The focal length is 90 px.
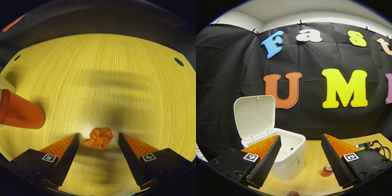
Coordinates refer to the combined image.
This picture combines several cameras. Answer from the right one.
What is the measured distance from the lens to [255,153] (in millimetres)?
76

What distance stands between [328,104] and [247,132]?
0.482 m

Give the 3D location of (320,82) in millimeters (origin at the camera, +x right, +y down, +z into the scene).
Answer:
(173, -117, 541)

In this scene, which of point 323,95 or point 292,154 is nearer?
point 292,154

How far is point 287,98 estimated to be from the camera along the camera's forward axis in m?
0.601

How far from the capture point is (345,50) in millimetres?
490

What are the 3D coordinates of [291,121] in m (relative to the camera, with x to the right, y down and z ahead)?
(-0.019, 0.191, 0.596)

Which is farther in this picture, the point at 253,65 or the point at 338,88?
the point at 253,65

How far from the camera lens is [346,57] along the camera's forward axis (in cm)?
48.7

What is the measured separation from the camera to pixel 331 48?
1.712ft

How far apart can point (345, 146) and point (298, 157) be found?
9.26 inches

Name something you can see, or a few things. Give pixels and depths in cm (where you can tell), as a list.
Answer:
- red pop can (326, 171)
- white desktop bin (290, 160): 20.2 cm

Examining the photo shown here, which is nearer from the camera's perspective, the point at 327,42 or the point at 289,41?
the point at 327,42

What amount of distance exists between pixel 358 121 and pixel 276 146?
24.19 inches

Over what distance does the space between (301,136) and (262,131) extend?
0.519 ft

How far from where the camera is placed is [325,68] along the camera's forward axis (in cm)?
53.3

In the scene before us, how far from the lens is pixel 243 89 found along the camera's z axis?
2.208 feet

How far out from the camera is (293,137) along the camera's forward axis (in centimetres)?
31.9
